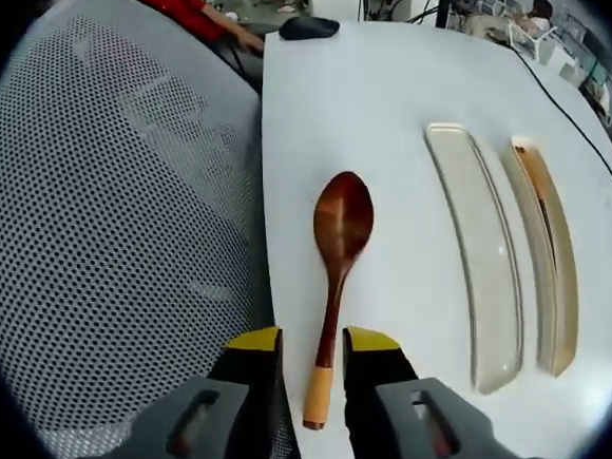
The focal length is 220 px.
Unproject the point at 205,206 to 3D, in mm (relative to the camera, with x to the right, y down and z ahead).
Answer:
(-70, -16, 145)

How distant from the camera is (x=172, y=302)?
10.8 centimetres

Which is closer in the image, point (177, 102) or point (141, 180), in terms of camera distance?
point (141, 180)

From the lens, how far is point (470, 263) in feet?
0.435

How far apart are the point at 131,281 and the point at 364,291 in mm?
142

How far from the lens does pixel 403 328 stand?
0.422 feet

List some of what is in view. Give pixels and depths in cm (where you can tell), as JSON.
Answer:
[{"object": "black mouse", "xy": [307, 27]}, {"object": "dark wooden spoon", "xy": [341, 228], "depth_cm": 14.5}, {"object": "empty cream tray", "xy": [481, 268], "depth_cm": 12.9}]

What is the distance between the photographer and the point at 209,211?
0.147 meters

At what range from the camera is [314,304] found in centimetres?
14.3

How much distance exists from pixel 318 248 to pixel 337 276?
0.026 metres

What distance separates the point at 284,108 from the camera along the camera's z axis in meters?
0.207

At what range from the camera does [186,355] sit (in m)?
0.105

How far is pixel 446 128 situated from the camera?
6.71 inches

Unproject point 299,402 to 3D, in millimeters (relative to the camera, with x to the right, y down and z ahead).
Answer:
(-5, 121, 122)

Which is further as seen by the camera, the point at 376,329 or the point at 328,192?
the point at 328,192

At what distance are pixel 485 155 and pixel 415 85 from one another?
113 mm

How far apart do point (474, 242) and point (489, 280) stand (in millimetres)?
33

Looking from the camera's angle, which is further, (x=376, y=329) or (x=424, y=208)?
(x=424, y=208)
